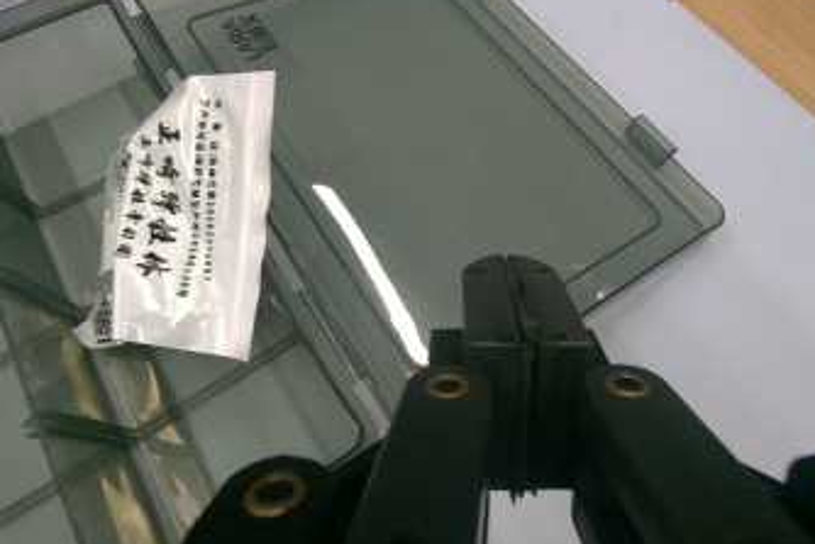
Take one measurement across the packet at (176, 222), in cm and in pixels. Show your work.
Physical size ≈ 7.6 cm
Endpoints: (163, 346), (193, 76)
Size in the image = √((193 - 163)² + (346 - 76)²) = 272 px
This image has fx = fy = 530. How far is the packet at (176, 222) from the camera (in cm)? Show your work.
Distance = focal length × physical size / size in the image = 530 × 7.6 / 272 = 14.8 cm
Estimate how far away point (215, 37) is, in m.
0.235
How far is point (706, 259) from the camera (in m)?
0.190
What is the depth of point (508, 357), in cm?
7.7
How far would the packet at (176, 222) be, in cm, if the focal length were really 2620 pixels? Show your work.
Distance = focal length × physical size / size in the image = 2620 × 7.6 / 272 = 73.2 cm
